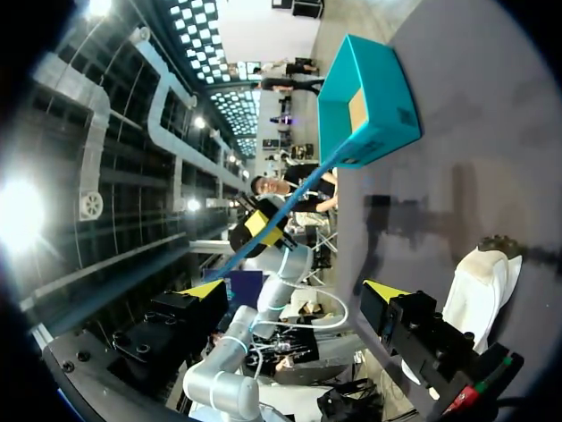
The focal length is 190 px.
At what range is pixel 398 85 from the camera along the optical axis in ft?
0.977

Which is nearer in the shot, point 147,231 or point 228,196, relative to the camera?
point 147,231

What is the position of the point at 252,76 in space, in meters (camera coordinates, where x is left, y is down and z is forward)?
(1.151, -4.964, 5.620)

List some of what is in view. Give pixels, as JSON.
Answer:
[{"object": "insole", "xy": [470, 295]}]

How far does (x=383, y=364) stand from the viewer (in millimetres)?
361

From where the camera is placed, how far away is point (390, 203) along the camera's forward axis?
447 mm

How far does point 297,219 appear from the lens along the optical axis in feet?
9.745

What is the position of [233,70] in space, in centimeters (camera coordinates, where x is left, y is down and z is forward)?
(179.6, -502.6, 520.8)

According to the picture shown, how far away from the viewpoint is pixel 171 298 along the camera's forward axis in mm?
75

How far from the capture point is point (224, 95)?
20.649 feet

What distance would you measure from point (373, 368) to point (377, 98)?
247.3 centimetres

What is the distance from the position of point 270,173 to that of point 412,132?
6.590 meters

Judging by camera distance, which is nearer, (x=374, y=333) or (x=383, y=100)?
(x=383, y=100)

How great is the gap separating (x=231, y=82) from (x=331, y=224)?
6620mm

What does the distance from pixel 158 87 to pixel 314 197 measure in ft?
18.300

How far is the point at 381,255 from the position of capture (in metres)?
0.486

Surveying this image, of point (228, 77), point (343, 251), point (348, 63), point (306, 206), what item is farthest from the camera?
point (228, 77)

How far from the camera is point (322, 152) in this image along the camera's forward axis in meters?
0.649
